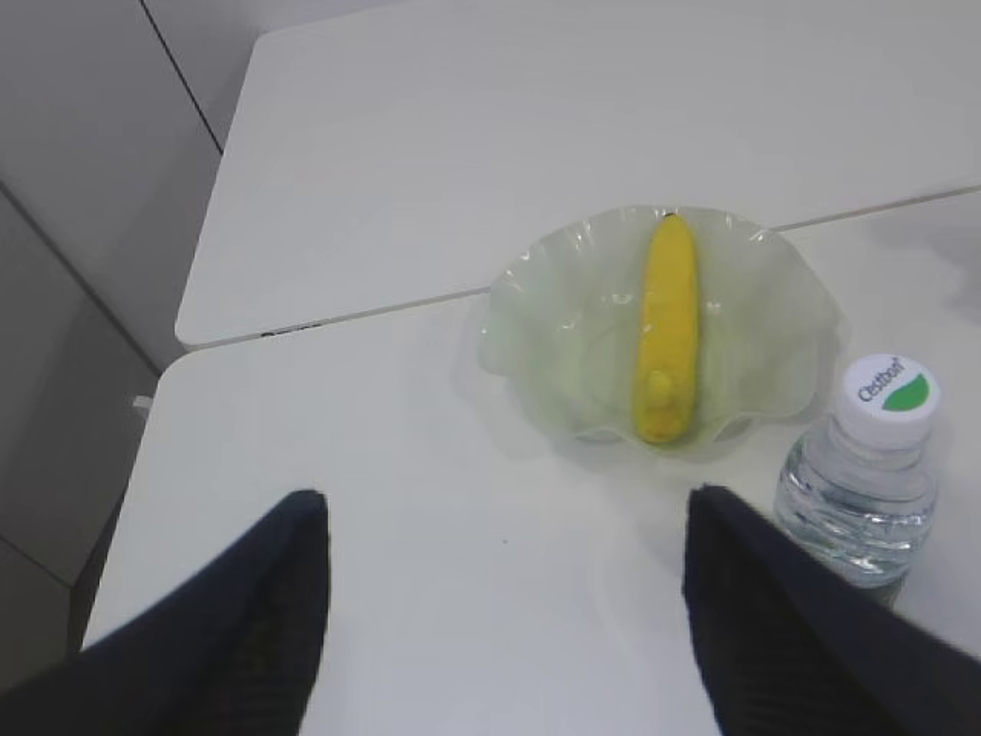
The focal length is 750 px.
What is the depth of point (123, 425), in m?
1.422
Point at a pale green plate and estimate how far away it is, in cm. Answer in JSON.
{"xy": [563, 313], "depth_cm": 54.0}
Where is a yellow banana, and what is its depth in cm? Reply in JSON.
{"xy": [669, 313], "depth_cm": 48.5}
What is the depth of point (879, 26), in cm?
74.8
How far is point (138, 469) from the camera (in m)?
0.539
